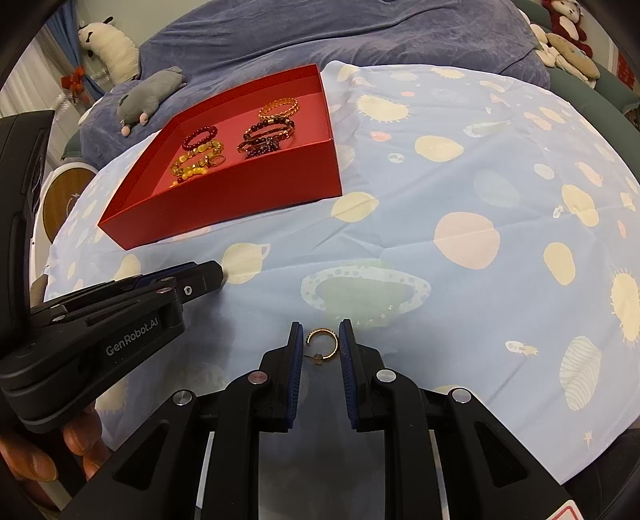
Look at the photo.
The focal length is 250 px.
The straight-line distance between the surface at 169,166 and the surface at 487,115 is 16.9 in.
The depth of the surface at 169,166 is 11.3 in.
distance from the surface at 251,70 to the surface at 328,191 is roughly 35.2 in
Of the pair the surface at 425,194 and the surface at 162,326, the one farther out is the surface at 425,194.
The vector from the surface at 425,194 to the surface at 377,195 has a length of 1.4 in.
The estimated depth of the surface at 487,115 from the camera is 8.1 in.
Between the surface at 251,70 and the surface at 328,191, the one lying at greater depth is the surface at 251,70.
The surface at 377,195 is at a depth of 6.7 in.
